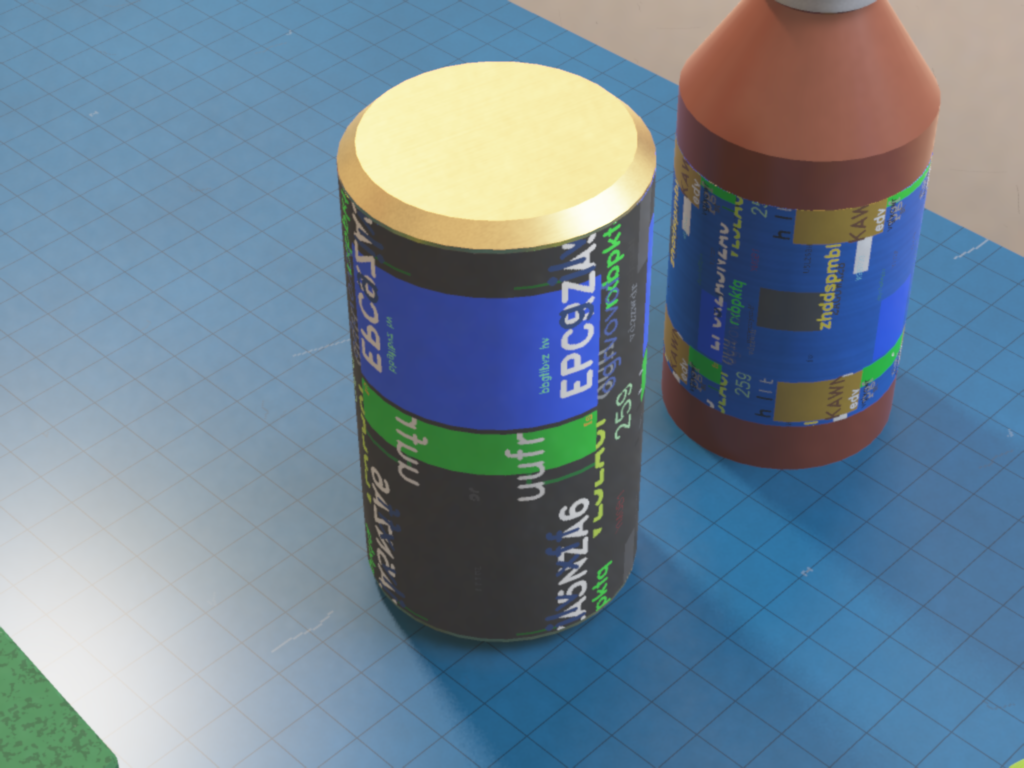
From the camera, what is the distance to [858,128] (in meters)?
0.443

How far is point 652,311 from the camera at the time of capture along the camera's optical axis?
55.5cm

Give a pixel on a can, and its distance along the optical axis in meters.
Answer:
(499, 343), 0.398 meters

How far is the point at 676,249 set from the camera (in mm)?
488

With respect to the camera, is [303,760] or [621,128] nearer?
[621,128]

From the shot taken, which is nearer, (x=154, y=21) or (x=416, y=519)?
(x=416, y=519)

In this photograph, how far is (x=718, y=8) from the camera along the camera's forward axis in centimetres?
82.3

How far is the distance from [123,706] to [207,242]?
0.576 ft

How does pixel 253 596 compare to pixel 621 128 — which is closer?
pixel 621 128

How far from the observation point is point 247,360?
540mm

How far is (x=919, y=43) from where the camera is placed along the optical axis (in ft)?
2.477

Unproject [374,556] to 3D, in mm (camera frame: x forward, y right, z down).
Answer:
(466, -33, 41)

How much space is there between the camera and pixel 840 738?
0.440 meters

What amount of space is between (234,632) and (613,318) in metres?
0.127

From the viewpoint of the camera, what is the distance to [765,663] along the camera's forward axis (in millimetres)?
457

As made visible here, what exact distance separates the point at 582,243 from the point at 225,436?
163 millimetres

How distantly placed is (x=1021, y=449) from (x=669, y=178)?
0.487ft

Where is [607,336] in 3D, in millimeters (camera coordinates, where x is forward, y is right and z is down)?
(408, 20, -10)
